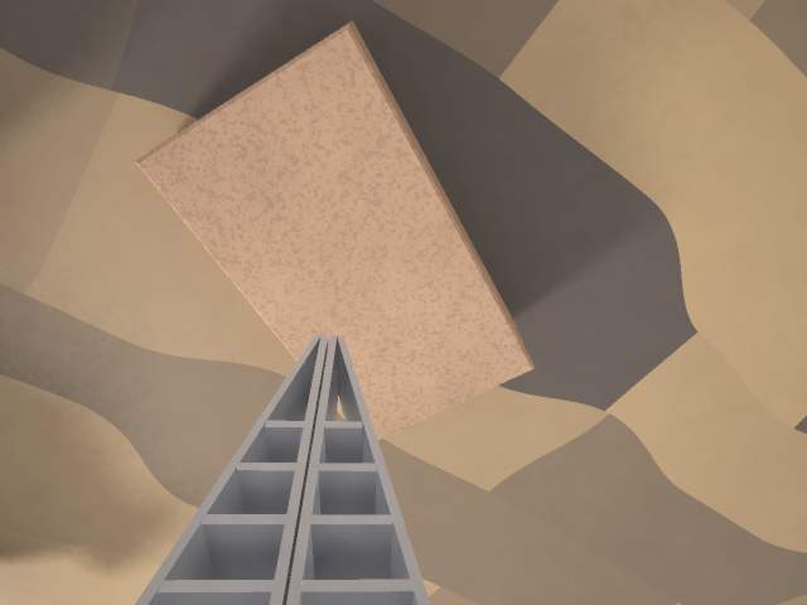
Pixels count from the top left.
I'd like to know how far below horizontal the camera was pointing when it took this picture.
around 61°
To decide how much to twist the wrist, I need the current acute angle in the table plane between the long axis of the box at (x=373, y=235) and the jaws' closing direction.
around 58°
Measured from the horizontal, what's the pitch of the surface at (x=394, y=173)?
around 0°
